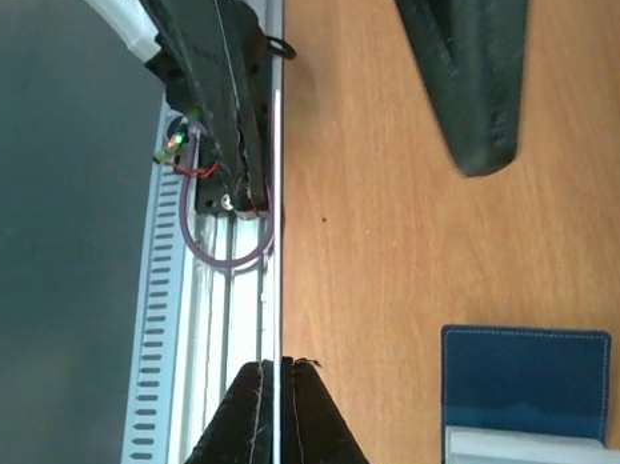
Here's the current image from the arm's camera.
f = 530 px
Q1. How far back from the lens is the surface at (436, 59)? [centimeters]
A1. 10.5

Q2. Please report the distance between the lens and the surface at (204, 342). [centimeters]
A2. 44.2

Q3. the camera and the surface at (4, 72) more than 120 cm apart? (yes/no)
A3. No.

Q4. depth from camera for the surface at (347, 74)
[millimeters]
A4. 511

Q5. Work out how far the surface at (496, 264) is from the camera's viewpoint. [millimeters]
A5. 421

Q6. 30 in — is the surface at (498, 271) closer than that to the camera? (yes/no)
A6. Yes.

